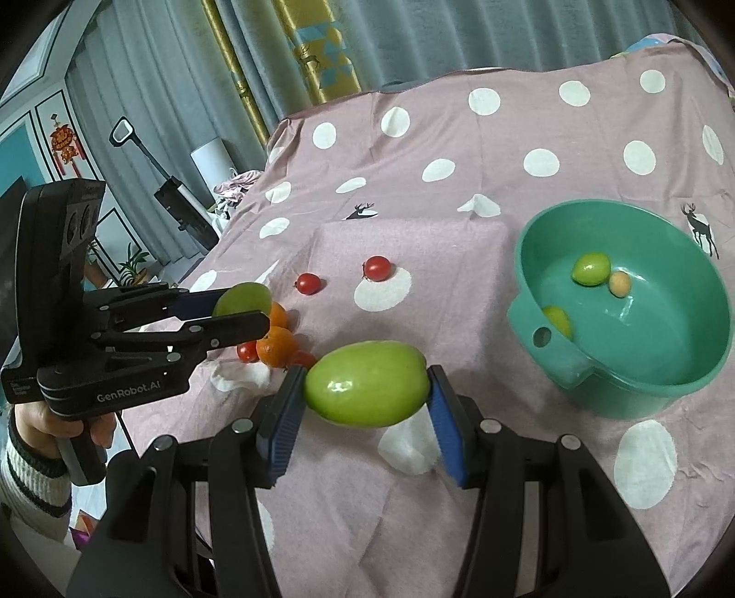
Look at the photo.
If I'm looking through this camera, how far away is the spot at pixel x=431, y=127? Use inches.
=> about 19.8 in
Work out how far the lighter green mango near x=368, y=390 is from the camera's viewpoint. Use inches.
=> about 3.8 in
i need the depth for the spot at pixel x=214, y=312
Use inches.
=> about 6.4 in
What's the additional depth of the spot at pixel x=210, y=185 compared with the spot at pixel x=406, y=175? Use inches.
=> about 22.0 in
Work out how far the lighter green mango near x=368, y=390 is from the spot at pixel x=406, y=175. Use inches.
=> about 20.8 in
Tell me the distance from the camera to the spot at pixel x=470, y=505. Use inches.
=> about 4.7 in
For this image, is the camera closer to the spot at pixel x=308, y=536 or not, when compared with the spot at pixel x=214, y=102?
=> yes
